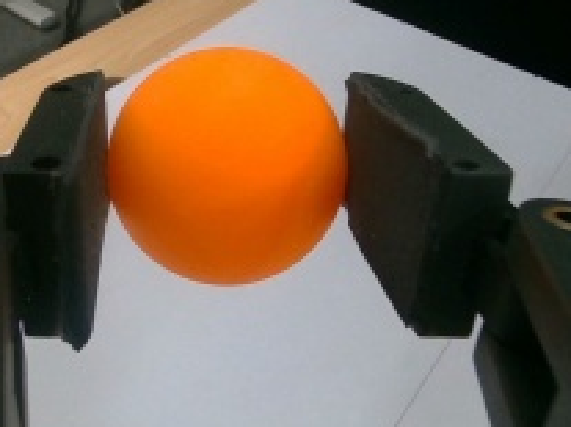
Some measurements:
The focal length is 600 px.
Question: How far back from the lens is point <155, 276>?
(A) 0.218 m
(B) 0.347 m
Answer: B

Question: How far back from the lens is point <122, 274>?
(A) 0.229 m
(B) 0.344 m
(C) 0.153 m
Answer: B

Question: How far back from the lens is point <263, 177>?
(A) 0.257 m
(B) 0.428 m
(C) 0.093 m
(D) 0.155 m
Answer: C

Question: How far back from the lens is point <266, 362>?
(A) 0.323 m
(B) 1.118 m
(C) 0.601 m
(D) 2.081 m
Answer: A

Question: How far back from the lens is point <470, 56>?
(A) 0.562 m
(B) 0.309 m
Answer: A

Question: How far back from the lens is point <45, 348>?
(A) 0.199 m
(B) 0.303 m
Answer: B

